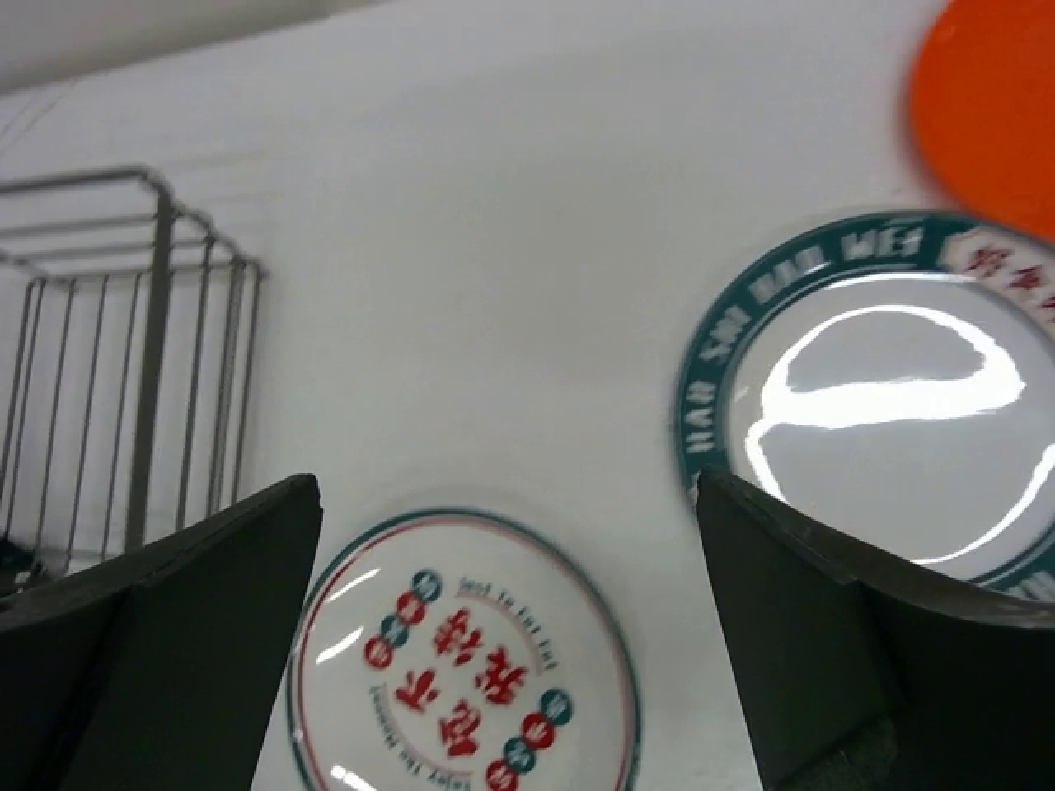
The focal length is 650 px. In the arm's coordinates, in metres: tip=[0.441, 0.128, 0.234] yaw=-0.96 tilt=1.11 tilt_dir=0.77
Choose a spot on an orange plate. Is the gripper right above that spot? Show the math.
Orange plate: pixel (983, 81)
Going straight down, the gripper lands at: (641, 513)
Gap right in the image: about 0.177 m
Gap up in the image: about 0.200 m
Image right, in the arm's axes = (cos(yaw), sin(yaw)) = (cos(-0.96), sin(-0.96)) = (0.574, -0.819)
Image up, in the arm's axes = (-sin(yaw), cos(yaw)) = (0.819, 0.574)
Move = gap right * image right + gap up * image up = 0.177 * (0.574, -0.819) + 0.200 * (0.819, 0.574) = (0.265, -0.030) m
New position = tip + move = (0.441, 0.128) + (0.265, -0.030) = (0.706, 0.098) m
Length of the move = sqrt(0.265^2 + (-0.030)^2) = 0.267 m
Lined up (within 0.02 m)? 0.267 >= 0.02, so no
